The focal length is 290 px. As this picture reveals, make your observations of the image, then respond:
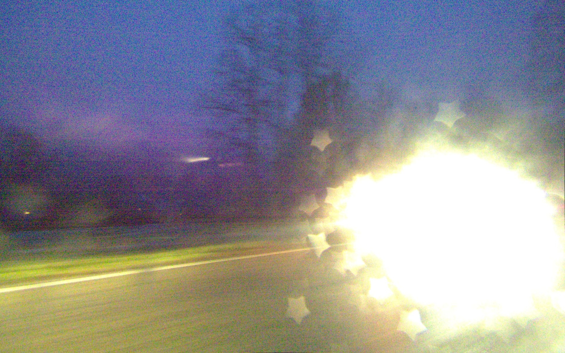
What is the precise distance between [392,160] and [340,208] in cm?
3900

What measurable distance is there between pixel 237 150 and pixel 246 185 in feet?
8.13

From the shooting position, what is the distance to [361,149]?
664 inches

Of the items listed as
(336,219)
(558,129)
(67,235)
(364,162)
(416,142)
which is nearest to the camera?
(67,235)

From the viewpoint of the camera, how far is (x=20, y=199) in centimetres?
1712

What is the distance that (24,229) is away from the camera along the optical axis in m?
12.6

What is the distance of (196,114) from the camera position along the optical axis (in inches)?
697

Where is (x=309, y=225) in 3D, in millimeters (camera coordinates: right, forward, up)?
(962, 11092, -1720)

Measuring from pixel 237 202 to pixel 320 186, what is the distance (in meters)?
35.6

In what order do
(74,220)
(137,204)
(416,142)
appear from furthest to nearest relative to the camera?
(416,142), (137,204), (74,220)

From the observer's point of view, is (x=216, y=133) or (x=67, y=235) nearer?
(x=67, y=235)

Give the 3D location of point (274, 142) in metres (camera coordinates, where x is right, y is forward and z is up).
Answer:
(-0.57, 17.04, 2.06)

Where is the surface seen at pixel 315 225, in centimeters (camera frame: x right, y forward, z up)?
(113, 1071, -167)

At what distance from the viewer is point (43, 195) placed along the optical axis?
13804 mm

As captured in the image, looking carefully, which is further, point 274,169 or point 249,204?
point 249,204

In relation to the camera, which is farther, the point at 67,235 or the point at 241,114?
the point at 241,114

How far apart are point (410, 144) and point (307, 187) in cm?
2045

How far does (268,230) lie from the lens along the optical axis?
981cm

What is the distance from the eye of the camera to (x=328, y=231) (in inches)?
339

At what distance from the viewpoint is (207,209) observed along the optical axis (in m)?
17.2

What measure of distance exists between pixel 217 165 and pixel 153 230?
8.87 metres

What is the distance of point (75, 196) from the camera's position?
14.9 m

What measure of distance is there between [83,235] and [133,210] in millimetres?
6896
